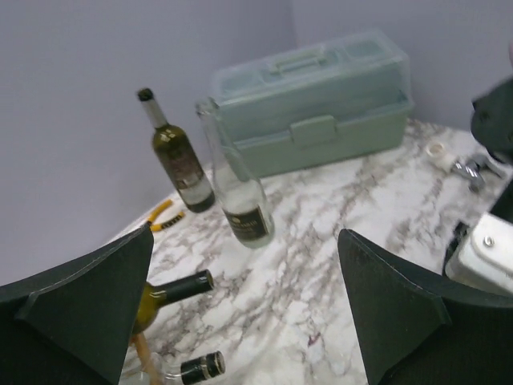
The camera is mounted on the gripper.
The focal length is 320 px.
**Question:** From the jaws, how far left or right is the wine bottle at pixel (x=159, y=296)?
(a) left by 12.0 cm
(b) right by 12.0 cm
**Answer:** a

**Question:** How far does the hand need to go straight ahead to be even with the wine bottle at pixel (x=159, y=296)?
(a) 7.7 cm
(b) 3.7 cm
(c) 5.3 cm
**Answer:** a

